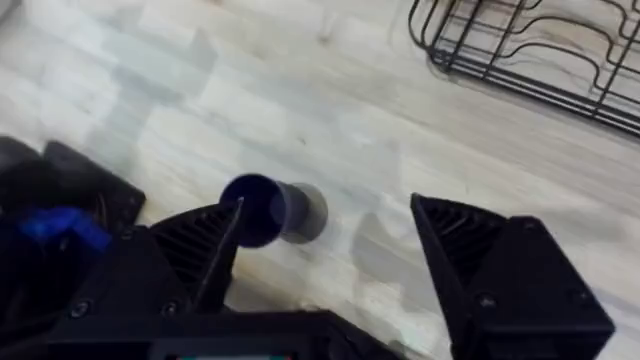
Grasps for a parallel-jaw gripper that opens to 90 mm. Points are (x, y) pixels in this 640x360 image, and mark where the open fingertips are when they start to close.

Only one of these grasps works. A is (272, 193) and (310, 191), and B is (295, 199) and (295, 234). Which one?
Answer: A

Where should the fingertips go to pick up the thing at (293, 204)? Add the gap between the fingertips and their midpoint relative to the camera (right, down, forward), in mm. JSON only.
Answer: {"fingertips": [[277, 204], [315, 209]], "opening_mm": 44, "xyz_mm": [-30, 35, 390]}

